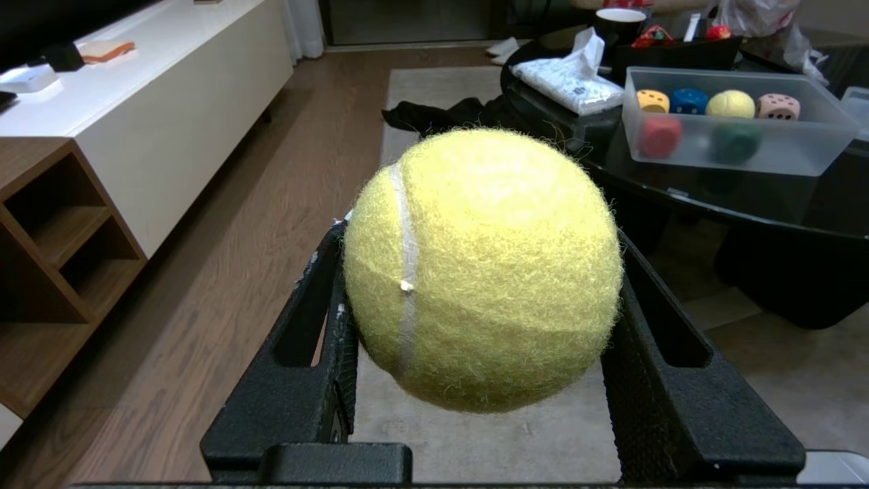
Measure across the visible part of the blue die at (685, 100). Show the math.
True size: about 5.1 cm
Edge pixels: (671, 100), (708, 102)
Apparent size = sqrt((708 - 671)^2 + (102 - 100)^2) = 37 px
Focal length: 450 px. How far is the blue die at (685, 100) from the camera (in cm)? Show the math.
Distance from the camera = focal length * true size / apparent size = 450 * 5.1 / 37 = 62.0 cm
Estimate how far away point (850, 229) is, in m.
0.50
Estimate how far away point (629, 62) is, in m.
0.78
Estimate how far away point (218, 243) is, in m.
1.16
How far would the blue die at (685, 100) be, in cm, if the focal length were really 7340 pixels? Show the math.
Distance from the camera = focal length * true size / apparent size = 7340 * 5.1 / 37 = 1011.7 cm
